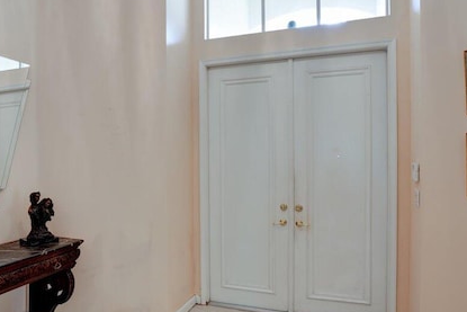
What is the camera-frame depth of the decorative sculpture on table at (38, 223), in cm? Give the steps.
Edge pixels: (39, 191), (27, 246)
Physical span across the view ≈ 38.0 cm
Span in the image = √((39 - 27)² + (246 - 191)²) = 56 px
Focal length ≈ 350 px
Depth = focal length · physical span / span in the image = 350 · 38.0 / 56 = 237.5 cm
